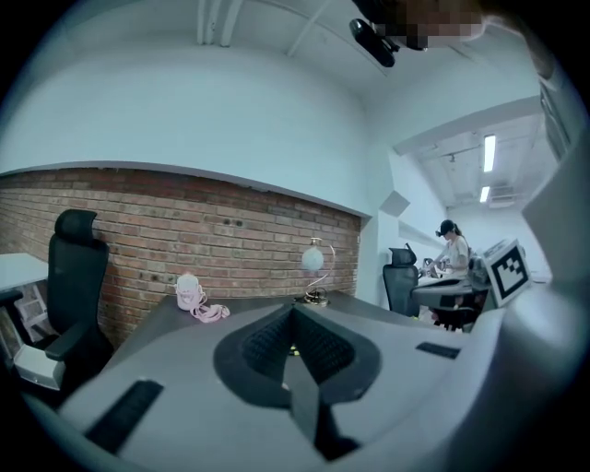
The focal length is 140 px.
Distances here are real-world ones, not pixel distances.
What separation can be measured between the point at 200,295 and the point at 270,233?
20.36 inches

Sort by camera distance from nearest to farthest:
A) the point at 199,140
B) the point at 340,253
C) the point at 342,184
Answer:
1. the point at 199,140
2. the point at 342,184
3. the point at 340,253

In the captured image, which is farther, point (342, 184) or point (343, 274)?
point (343, 274)

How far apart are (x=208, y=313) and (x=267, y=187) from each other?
71.1 centimetres

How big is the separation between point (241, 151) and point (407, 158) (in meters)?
2.608

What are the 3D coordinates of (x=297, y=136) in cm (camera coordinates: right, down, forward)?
(1.6, -67.0, 82.6)

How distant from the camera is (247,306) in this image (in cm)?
66.8

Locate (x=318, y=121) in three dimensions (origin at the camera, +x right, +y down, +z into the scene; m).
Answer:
(0.188, -0.921, 0.925)

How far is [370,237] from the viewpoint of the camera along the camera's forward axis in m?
1.145

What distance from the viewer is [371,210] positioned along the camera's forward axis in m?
1.141

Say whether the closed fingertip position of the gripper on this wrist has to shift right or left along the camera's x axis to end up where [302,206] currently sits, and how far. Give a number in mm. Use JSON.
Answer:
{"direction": "right", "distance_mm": 48}

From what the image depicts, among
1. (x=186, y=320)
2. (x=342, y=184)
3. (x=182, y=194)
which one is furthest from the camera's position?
(x=342, y=184)

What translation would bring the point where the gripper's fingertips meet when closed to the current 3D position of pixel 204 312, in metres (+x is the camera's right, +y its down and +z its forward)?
(-0.420, 0.294, 0.410)

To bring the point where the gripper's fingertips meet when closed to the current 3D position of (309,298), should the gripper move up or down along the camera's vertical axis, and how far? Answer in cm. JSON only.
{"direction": "down", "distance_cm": 33.2}

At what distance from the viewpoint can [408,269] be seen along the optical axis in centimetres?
102.3

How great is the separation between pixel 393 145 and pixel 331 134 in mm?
668

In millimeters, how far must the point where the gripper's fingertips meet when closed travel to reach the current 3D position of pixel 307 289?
921

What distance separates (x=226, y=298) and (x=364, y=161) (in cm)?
156.6

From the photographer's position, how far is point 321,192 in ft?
2.905

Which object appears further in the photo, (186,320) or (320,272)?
(320,272)

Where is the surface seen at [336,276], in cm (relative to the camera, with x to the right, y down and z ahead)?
(33.6, 33.2, 109.3)

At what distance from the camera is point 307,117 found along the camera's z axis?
2.879 feet

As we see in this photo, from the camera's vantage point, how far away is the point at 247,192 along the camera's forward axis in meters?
0.804

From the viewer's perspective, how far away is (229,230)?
75.1 centimetres

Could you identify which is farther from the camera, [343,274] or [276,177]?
[343,274]

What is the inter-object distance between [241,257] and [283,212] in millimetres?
389

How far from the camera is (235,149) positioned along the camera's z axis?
2.119ft
